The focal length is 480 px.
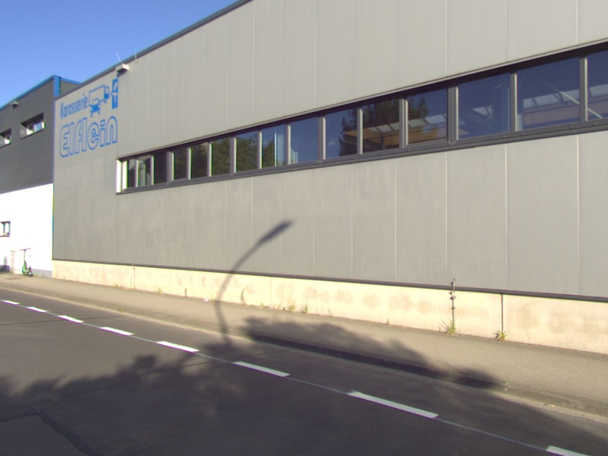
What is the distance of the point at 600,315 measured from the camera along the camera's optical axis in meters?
6.31

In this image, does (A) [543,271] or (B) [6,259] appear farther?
(B) [6,259]

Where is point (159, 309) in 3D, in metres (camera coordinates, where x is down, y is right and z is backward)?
(1.95, -3.55, -11.86)

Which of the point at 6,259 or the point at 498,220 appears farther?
the point at 6,259

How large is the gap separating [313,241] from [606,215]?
5.30m

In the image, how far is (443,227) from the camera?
26.0 ft

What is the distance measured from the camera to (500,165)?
7.25 m

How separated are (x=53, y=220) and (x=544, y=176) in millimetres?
18915

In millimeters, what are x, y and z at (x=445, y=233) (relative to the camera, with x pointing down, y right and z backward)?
(91, 2371, -7876)

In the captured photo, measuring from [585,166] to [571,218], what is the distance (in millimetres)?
724

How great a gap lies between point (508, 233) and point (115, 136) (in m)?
13.3

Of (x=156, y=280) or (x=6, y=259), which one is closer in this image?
(x=156, y=280)

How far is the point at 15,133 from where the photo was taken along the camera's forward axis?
2346 centimetres

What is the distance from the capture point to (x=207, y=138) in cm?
1256

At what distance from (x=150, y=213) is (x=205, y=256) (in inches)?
120

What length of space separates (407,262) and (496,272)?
155cm

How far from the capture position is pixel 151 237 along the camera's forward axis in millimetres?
14441

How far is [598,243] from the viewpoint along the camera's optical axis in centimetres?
632

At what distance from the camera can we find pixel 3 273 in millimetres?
24213

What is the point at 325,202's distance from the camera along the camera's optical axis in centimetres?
969

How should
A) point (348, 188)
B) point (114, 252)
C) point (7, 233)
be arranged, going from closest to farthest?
point (348, 188) → point (114, 252) → point (7, 233)

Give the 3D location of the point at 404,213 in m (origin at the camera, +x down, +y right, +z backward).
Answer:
(-0.26, 1.79, -8.43)

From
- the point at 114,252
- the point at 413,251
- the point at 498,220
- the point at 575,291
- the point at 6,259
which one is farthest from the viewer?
the point at 6,259
